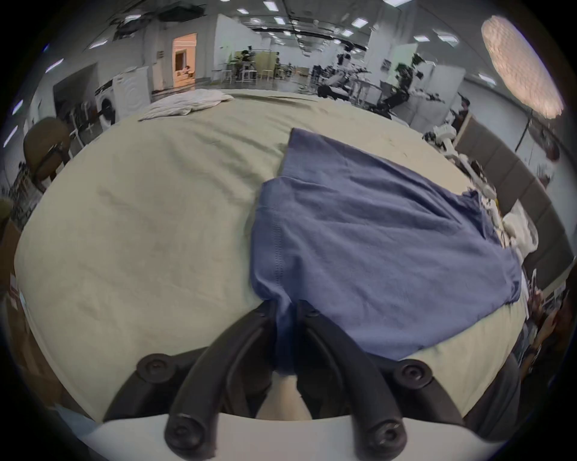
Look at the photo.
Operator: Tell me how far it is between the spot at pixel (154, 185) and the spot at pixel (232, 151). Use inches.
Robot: Straight line: 4.7 in.
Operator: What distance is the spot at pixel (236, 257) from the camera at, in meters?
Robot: Roughly 0.129 m.
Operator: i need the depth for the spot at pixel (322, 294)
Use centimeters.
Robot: It's roughly 11.5 cm from the lens.
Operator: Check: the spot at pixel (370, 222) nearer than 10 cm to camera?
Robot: no
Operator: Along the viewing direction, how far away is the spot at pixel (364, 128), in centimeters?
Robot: 41.4 cm from the camera.
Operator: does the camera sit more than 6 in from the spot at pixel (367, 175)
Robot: yes
